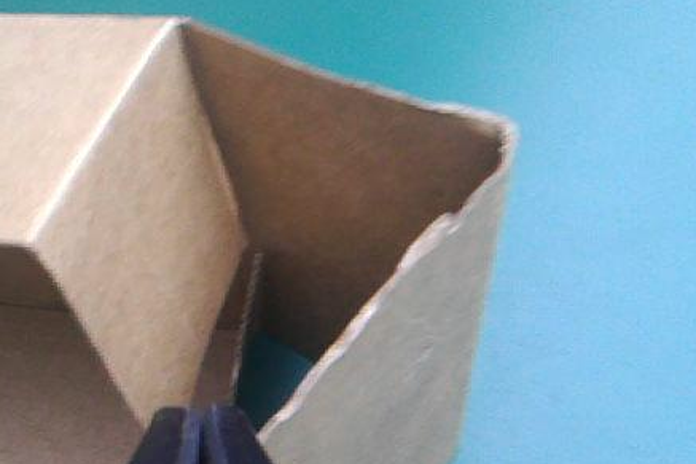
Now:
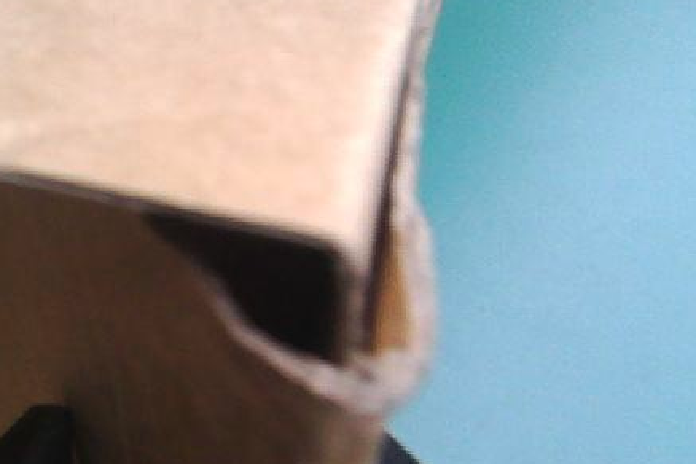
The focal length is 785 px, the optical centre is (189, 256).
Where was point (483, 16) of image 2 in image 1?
out of view
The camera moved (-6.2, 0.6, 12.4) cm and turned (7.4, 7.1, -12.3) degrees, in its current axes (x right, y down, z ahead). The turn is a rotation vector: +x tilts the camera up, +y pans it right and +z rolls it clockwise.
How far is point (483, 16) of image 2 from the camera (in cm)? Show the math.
Same point in image 1: out of view, so can't triangulate
Depth ≈ 38.3 cm
